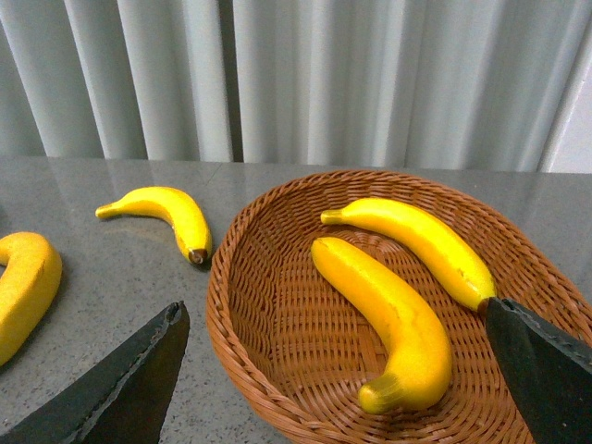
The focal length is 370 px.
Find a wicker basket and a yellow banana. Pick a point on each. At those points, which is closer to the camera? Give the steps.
Wicker basket: pixel (297, 349), depth ≈ 26.6 cm
Yellow banana: pixel (453, 263), depth ≈ 30.9 cm
Comparison: 26.6 < 30.9
Answer: wicker basket
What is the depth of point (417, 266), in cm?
35.1
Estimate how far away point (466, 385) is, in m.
0.240
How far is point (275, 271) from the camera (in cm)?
33.6
